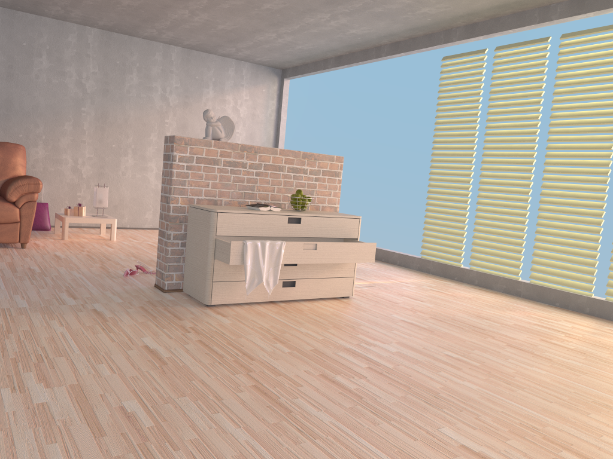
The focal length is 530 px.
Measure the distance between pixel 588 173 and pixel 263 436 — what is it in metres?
3.55

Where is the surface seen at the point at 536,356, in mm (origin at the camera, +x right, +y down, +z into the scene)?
(1244, 687, 2868)

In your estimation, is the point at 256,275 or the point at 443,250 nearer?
the point at 256,275

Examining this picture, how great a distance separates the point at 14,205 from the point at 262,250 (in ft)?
9.28

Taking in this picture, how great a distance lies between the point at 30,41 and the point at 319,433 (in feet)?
20.1

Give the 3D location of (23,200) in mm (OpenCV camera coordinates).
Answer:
(-2528, -260, 4745)

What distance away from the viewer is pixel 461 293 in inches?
179

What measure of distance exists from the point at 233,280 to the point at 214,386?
1316 mm

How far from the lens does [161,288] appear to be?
3622 millimetres

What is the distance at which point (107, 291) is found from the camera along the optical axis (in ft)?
11.4

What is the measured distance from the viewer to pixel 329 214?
150 inches

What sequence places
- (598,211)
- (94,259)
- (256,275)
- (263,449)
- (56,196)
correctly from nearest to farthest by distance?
(263,449) < (256,275) < (598,211) < (94,259) < (56,196)

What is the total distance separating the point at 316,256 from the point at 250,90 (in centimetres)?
493

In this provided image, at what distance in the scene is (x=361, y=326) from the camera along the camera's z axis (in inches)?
125

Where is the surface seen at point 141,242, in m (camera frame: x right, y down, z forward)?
(-1.83, 0.14, 5.89)

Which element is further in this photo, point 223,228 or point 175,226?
point 175,226

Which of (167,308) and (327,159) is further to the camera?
(327,159)

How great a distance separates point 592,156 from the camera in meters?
4.12

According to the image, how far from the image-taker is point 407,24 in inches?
208

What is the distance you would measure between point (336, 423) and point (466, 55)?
170 inches

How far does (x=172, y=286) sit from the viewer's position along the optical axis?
11.8 feet

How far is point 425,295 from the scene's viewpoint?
4290 mm

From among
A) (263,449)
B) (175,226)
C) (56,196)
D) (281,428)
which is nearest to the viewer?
(263,449)
